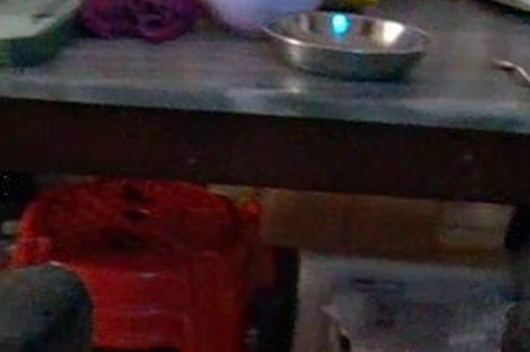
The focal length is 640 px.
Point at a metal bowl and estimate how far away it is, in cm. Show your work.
Location: (389, 56)
Edges: (269, 35), (420, 56)
Size in the image = √((420 - 269)² + (56 - 35)²) = 152 px
Actual size ≈ 13.1 cm
Distance = focal length × actual size / size in the image = 640 × 13.1 / 152 = 55.2 cm
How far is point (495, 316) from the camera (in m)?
1.043
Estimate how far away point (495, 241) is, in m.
1.151
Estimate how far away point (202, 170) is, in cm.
56.6
